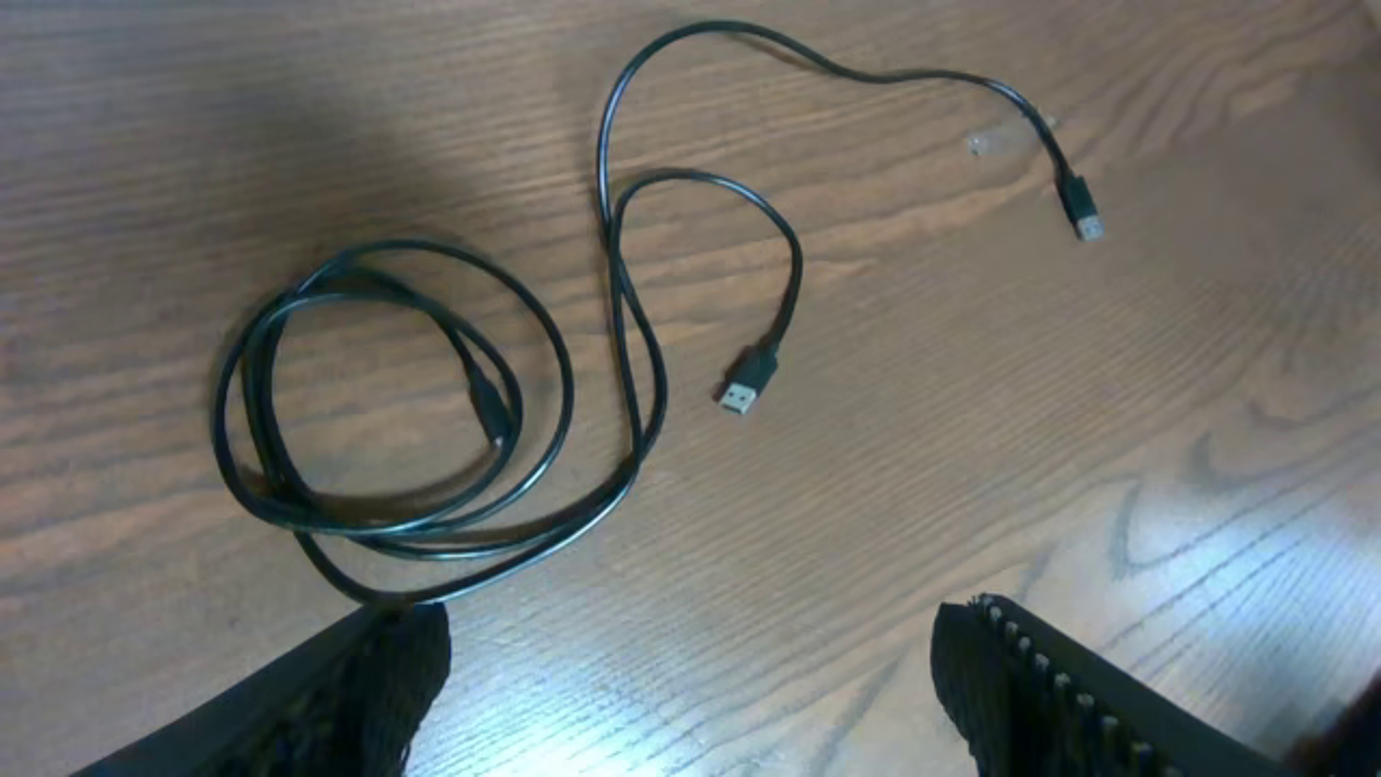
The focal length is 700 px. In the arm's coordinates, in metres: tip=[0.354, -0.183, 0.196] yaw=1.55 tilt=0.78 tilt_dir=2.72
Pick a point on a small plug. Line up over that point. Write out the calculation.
Small plug: pixel (749, 374)
Going straight down, the gripper lands at: (506, 590)
Offset right in the picture ≈ 0.100 m
Offset up in the picture ≈ 0.096 m
Picture right, in the arm's axes = (cos(yaw), sin(yaw)) = (cos(1.55), sin(1.55)) = (0.021, 1.000)
Picture up, in the arm's axes = (-sin(yaw), cos(yaw)) = (-1.000, 0.021)
Move = offset right × picture right + offset up × picture up = 0.100 × (0.021, 1.000) + 0.096 × (-1.000, 0.021) = (-0.094, 0.102) m
Target = tip + move = (0.354, -0.183) + (-0.094, 0.102) = (0.260, -0.081) m
Length of the move = √((-0.094)² + 0.102²) = 0.139 m
Already lined up (within 0.02 m)? 0.139 ≥ 0.02, so no
